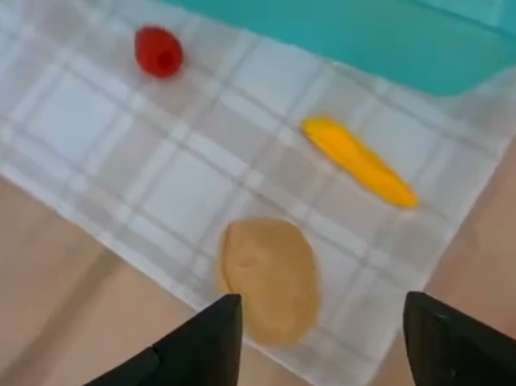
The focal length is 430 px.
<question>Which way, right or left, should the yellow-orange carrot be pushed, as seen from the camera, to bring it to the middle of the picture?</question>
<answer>left</answer>
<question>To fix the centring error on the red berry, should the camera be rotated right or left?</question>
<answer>left</answer>
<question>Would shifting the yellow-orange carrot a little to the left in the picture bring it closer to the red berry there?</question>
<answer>yes</answer>
